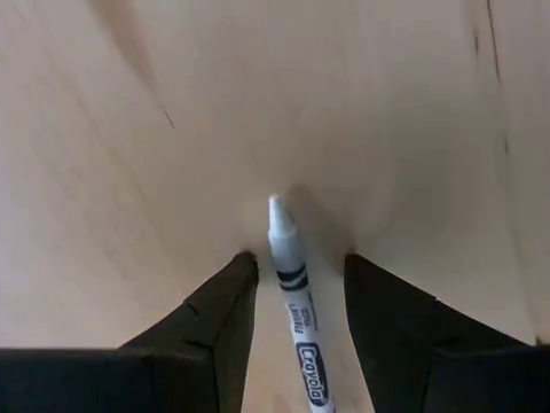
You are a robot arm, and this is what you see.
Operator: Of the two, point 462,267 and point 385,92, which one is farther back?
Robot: The farther one is point 462,267.
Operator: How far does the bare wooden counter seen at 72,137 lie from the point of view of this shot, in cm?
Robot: Roughly 8.8 cm.
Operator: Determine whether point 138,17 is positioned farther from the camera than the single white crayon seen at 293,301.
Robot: No.
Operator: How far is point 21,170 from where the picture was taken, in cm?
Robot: About 9.1 cm from the camera.
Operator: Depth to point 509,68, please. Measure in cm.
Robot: The camera is 8.6 cm from point 509,68.
